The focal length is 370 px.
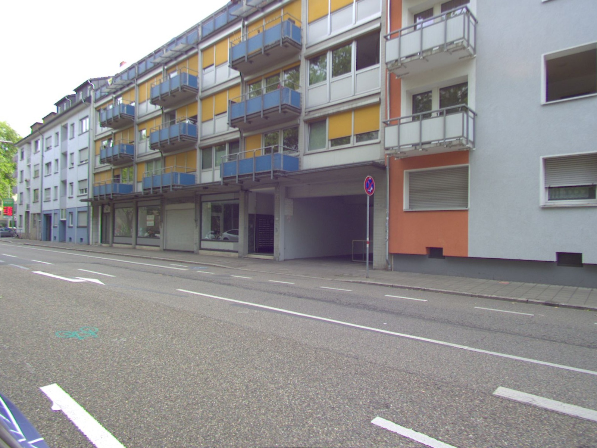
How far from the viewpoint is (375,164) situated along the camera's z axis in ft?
42.0

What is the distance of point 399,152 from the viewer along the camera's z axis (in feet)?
38.3

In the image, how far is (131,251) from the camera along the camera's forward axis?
2528 cm

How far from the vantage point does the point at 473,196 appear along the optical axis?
36.7ft

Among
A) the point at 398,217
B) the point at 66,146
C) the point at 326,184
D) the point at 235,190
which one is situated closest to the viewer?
the point at 398,217

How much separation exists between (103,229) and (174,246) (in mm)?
11106

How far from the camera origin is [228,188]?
63.8 ft

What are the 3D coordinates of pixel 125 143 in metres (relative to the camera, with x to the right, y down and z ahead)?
(-13.17, -5.97, 28.37)

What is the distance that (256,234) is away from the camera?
19.2m

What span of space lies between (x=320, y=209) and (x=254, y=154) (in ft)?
16.5

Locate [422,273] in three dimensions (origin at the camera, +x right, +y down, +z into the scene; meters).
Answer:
(4.13, 1.60, 12.38)

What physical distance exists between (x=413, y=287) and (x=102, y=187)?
24.7 meters

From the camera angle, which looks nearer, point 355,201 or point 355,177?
point 355,177

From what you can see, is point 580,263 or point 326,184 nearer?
point 580,263

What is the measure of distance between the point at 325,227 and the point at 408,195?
7312 millimetres

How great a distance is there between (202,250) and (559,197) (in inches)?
662

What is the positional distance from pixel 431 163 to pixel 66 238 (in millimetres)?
36589

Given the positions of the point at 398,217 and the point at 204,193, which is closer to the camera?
the point at 398,217

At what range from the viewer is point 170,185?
20.5 metres

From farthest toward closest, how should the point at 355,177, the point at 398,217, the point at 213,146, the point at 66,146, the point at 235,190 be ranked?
1. the point at 66,146
2. the point at 213,146
3. the point at 235,190
4. the point at 355,177
5. the point at 398,217

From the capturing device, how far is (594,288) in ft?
30.0

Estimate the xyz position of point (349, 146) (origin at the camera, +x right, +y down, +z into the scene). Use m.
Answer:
(1.97, -2.92, 14.44)

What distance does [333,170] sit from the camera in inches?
545
